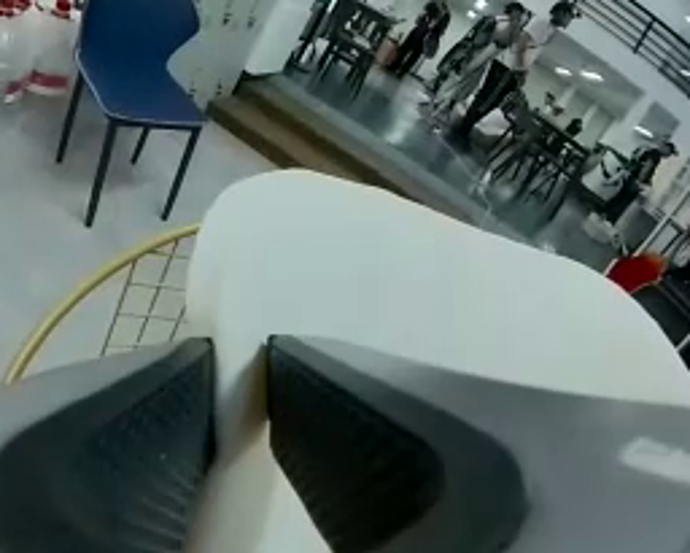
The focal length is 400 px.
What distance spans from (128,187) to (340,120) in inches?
65.78

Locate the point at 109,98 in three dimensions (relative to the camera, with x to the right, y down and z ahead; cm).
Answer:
(-64.2, -47.2, 91.9)

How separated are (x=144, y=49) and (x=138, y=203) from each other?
1.825 feet

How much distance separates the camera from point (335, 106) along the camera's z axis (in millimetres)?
2731

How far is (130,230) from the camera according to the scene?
1212 mm

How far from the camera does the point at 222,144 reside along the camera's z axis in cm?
197.6

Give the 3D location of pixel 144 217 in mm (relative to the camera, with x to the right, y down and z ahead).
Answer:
(-683, -180, 1287)

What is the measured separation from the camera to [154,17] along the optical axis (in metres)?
1.046

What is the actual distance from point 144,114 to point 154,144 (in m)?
0.695

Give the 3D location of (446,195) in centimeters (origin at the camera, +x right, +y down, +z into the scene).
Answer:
(65.9, -49.6, 266.8)

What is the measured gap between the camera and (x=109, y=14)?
3.025ft

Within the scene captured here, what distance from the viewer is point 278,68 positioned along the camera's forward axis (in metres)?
2.501

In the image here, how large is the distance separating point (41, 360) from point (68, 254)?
0.347m

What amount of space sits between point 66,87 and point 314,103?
1716 millimetres

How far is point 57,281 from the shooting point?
931 millimetres

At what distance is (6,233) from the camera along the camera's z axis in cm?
88.8

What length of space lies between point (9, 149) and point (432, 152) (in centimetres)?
292.2

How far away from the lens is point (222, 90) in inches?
81.96
